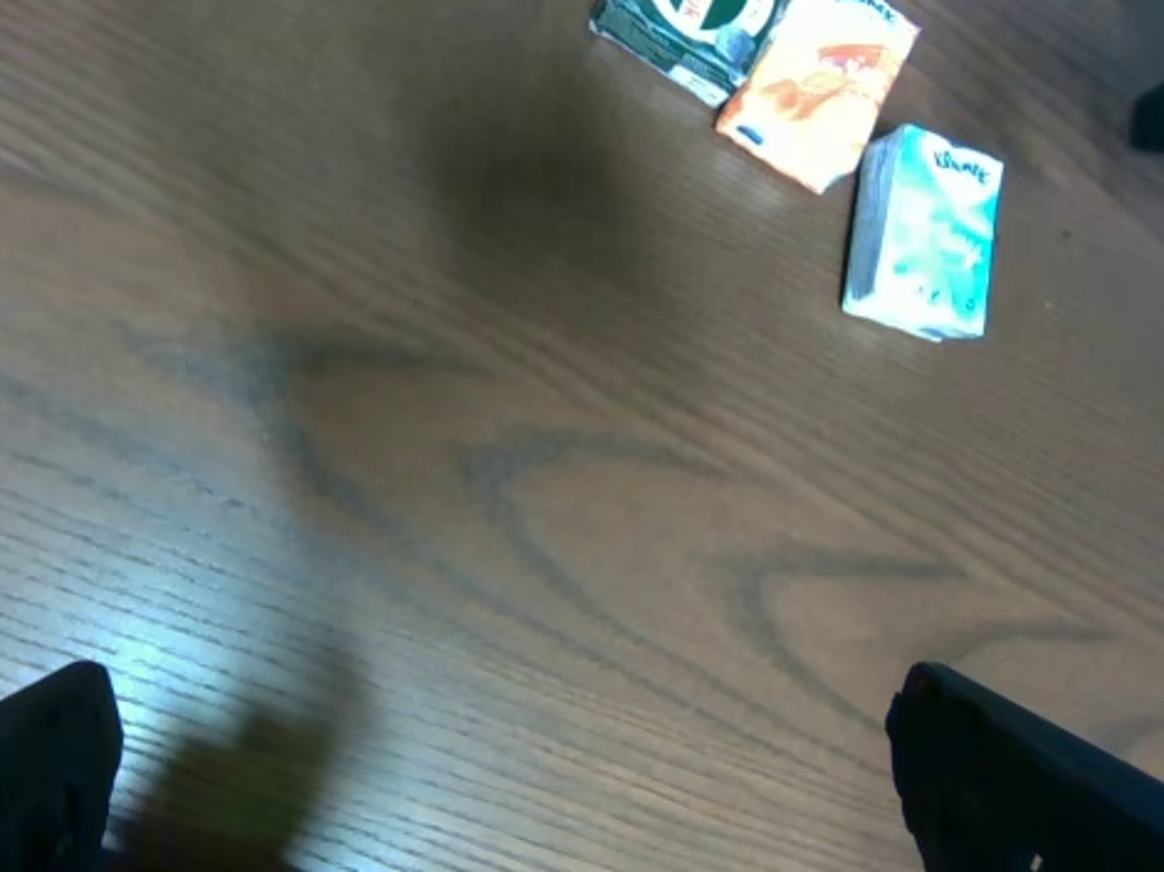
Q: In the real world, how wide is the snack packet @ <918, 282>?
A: roughly 2.1 inches
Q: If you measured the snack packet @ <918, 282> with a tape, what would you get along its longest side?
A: roughly 3.0 inches
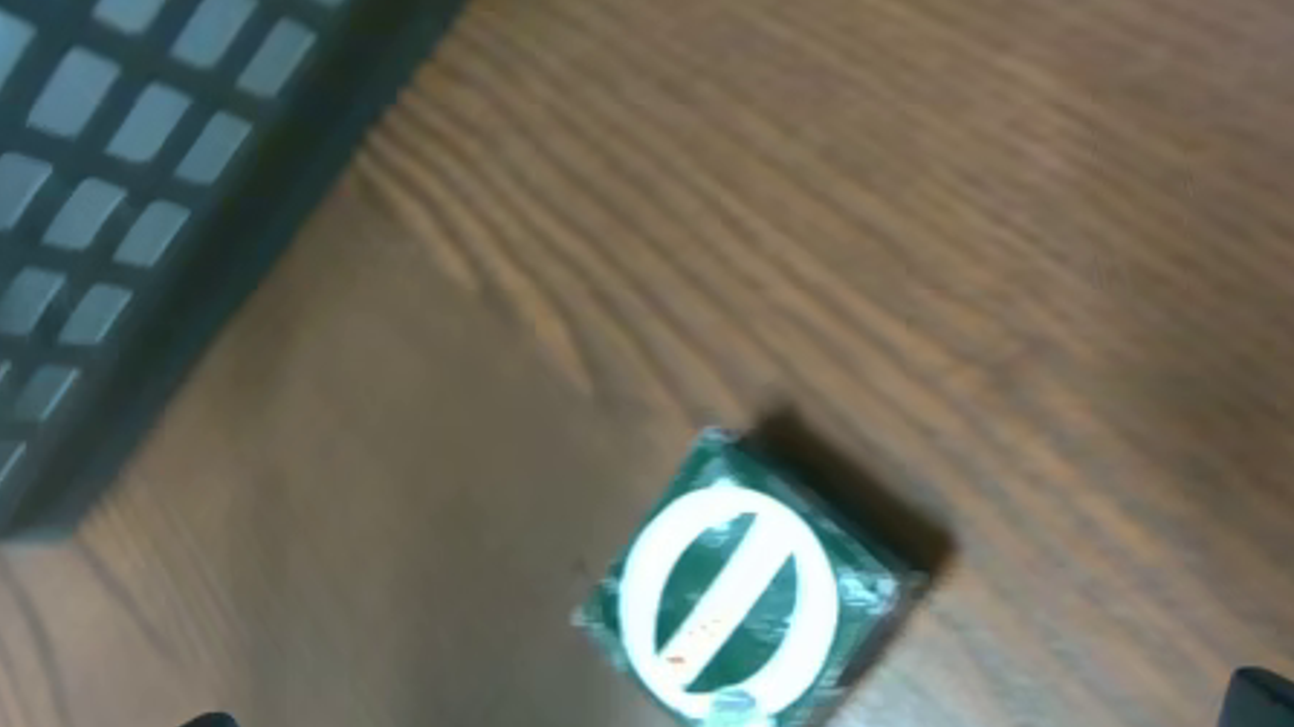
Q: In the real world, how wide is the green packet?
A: roughly 2.5 inches
